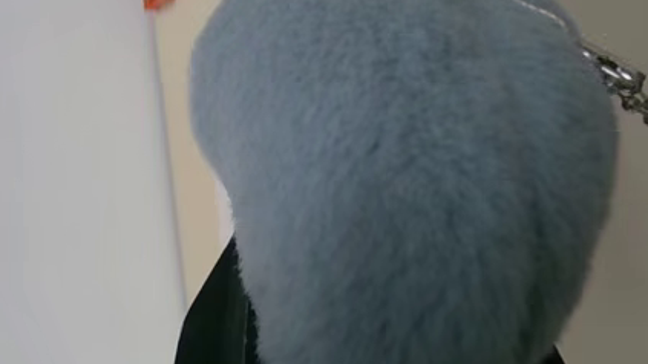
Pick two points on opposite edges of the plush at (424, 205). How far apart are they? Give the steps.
Actual size: about 4.0 cm
Edge pixels: (240, 255), (614, 154)
Size in pixels = sqrt((614 - 240)^2 + (255 - 154)^2) = 387 px
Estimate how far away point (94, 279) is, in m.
0.563
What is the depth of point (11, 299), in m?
0.529
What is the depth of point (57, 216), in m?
0.541
